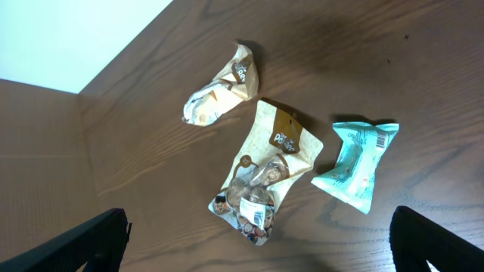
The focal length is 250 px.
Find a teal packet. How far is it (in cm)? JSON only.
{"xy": [349, 181], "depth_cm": 32.6}
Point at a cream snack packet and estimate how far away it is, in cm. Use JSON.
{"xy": [281, 148], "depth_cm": 40.6}
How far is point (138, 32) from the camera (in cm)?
63.8
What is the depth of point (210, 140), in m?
0.502
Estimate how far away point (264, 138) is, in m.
0.437
